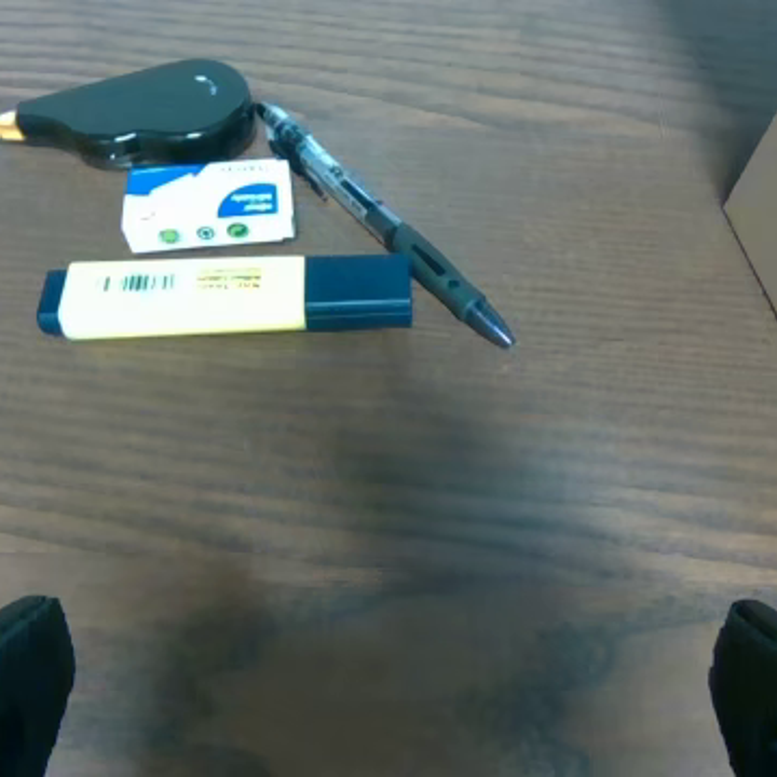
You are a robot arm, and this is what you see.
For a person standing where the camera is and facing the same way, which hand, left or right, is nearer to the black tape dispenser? left
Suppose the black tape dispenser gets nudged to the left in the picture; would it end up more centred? no
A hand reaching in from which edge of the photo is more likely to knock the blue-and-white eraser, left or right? left
